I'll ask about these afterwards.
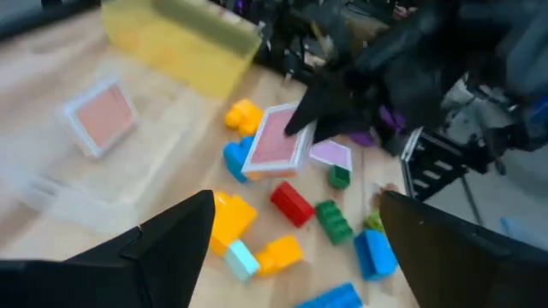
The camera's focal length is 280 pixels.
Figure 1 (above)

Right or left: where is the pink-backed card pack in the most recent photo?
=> left
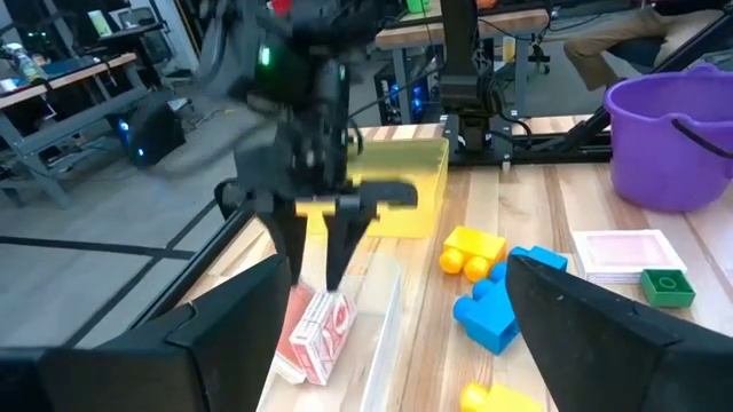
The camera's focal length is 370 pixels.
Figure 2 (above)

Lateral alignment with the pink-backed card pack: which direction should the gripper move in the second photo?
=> right
